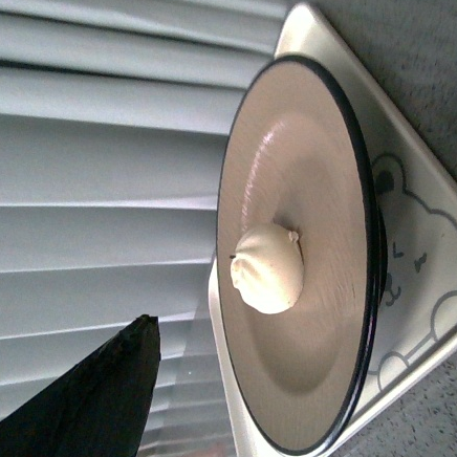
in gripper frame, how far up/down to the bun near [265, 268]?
6.8cm down
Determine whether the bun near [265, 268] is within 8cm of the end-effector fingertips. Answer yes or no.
No
